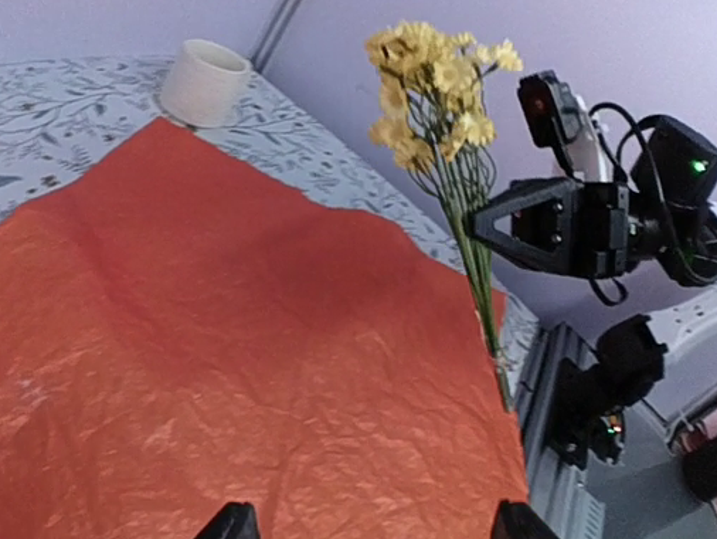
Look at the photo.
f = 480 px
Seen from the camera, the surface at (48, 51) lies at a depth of 492 mm.
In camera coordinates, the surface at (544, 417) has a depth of 535 mm.
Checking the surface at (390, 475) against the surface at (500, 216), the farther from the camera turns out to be the surface at (390, 475).
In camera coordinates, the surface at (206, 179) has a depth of 508 mm.
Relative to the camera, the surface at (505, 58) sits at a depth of 274 mm.
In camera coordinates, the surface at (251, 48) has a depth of 831 mm.
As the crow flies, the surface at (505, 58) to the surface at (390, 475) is 317 mm.
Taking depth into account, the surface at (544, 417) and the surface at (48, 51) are 776 mm apart.
